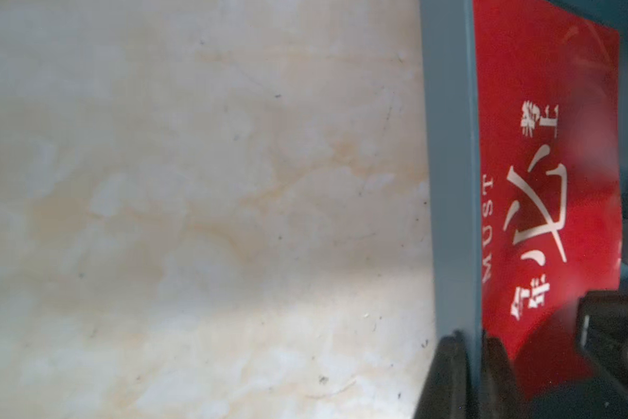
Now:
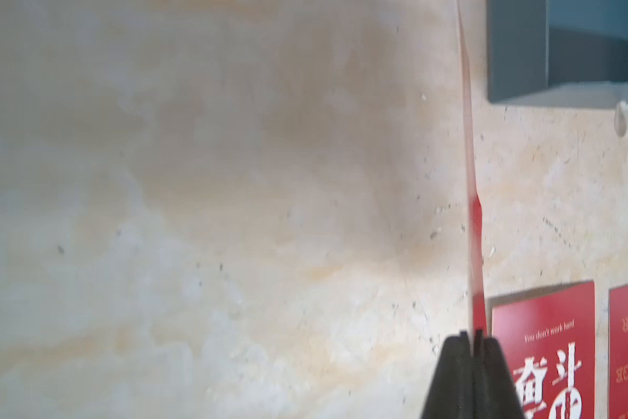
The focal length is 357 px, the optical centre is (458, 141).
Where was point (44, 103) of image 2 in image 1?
out of view
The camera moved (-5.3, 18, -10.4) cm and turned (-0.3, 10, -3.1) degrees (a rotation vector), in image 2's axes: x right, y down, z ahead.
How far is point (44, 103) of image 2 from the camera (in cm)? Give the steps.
Match in image 1: out of view, so can't triangulate
Depth ≈ 13.8 cm
